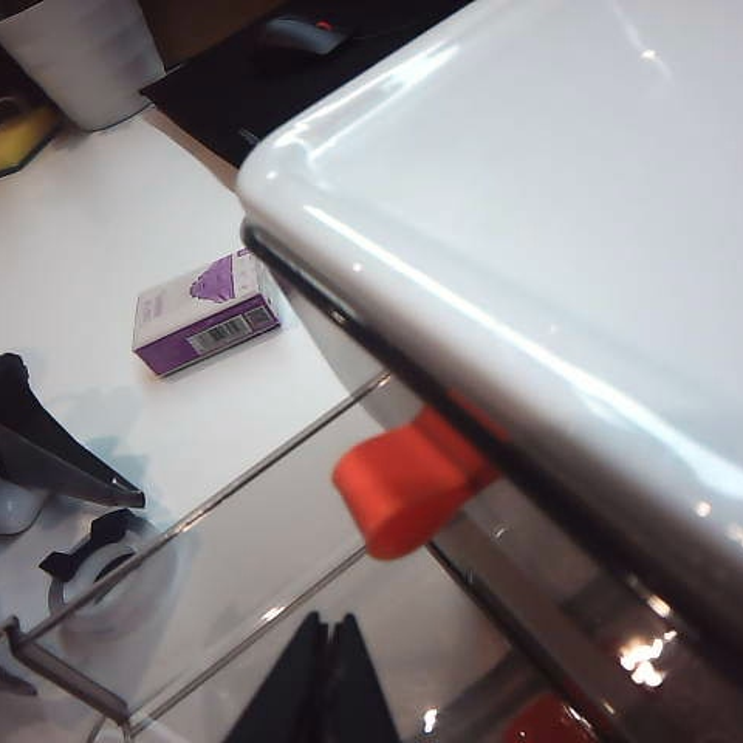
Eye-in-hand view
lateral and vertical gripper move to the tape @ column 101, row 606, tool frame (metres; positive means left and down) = +0.113, +0.148
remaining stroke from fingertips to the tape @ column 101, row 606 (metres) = 0.128
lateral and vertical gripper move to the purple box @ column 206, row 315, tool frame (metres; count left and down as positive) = +0.097, +0.086
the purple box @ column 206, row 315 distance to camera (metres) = 0.367
